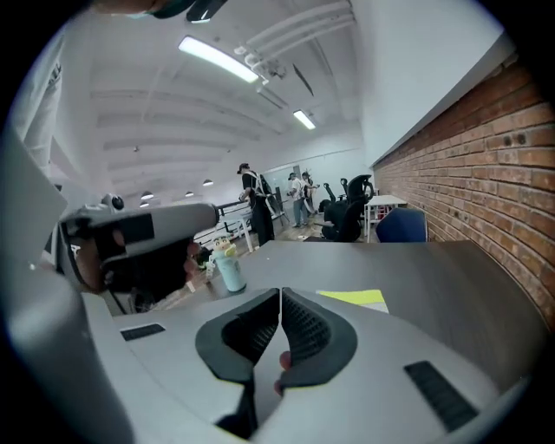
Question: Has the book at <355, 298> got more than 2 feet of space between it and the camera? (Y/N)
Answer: N

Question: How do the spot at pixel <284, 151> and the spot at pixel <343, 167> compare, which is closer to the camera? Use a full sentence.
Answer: When the spot at pixel <284, 151> and the spot at pixel <343, 167> are compared by distance to the camera, the closer is the spot at pixel <343, 167>.

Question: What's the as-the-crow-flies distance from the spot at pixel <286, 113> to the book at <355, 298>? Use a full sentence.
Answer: Measured in 3D, the distance from the spot at pixel <286, 113> to the book at <355, 298> is 16.5 feet.

